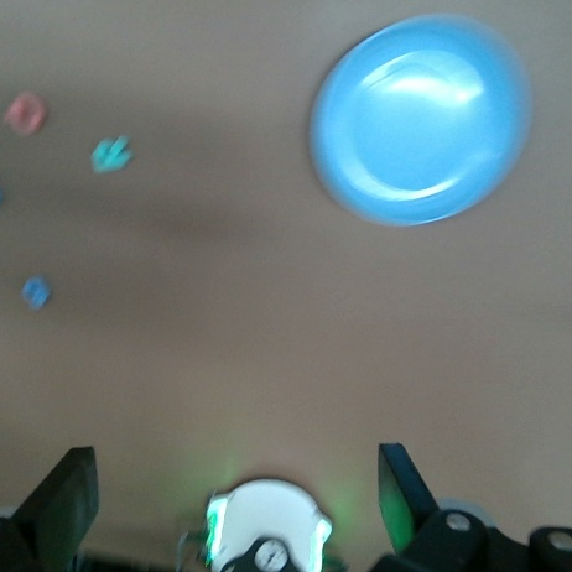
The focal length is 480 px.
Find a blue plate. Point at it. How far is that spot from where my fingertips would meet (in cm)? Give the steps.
Where the fingertips would meet: pixel (238, 451), depth ≈ 16.4 cm
Blue plate: pixel (422, 114), depth ≈ 48.2 cm
Forward = object depth - fingertip depth = 48.2 - 16.4 = 31.8 cm
Right of the fingertips ≈ 16.5 cm
Down from the fingertips ≈ -22.4 cm
Total distance = √(forward² + right² + down²) = √(31.8² + 16.5² + (-22.4)²) = 42.3 cm
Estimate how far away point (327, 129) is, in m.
0.494
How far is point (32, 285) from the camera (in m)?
0.606
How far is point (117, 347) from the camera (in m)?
0.633
